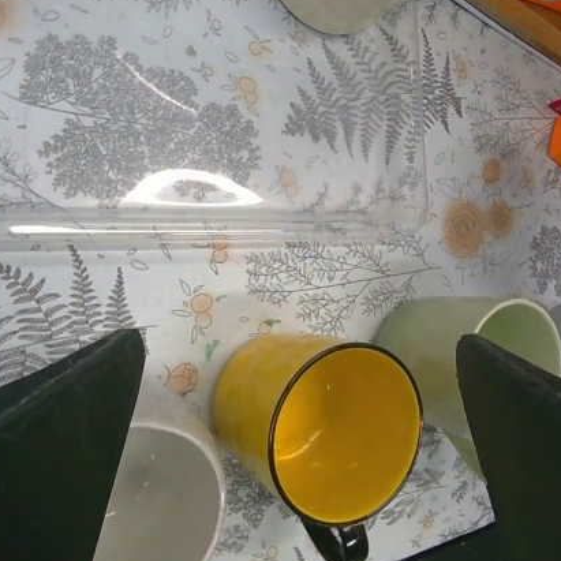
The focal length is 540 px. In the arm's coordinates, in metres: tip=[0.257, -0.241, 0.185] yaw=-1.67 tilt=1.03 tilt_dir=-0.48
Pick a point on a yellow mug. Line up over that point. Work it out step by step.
Yellow mug: at (321, 418)
Where the gripper would land: (140, 322)
Gap right in the image: about 0.105 m
Gap up in the image: about -0.060 m
Image right, in the arm's axes = (cos(yaw), sin(yaw)) = (cos(-1.67), sin(-1.67)) = (-0.099, -0.995)
Image up, in the arm's axes = (-sin(yaw), cos(yaw)) = (0.995, -0.099)
Move = gap right * image right + gap up * image up = 0.105 * (-0.099, -0.995) + (-0.060) * (0.995, -0.099) = (-0.070, -0.099) m
Target = tip + move = (0.257, -0.241) + (-0.070, -0.099) = (0.187, -0.340) m
Length of the move = sqrt((-0.070)^2 + (-0.099)^2) = 0.121 m
Lined up to begin with (within 0.02 m)? 0.121 >= 0.02, so no
